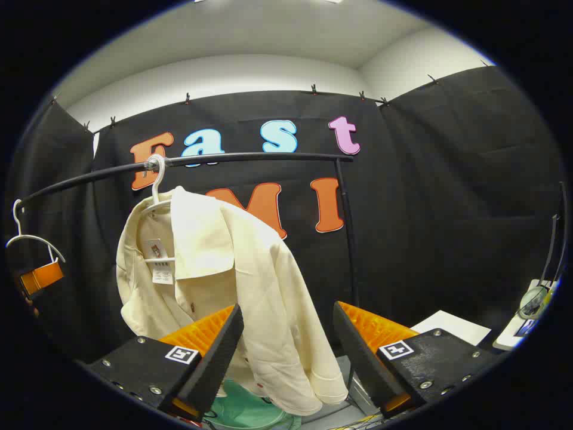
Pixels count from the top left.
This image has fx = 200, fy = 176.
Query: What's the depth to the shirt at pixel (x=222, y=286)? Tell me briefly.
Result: I'd say 227 mm.
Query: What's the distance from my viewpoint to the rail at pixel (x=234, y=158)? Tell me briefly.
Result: About 349 mm.
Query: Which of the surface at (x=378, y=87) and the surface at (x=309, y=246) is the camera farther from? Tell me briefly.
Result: The surface at (x=378, y=87).
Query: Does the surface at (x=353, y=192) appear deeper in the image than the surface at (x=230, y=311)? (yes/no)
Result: yes
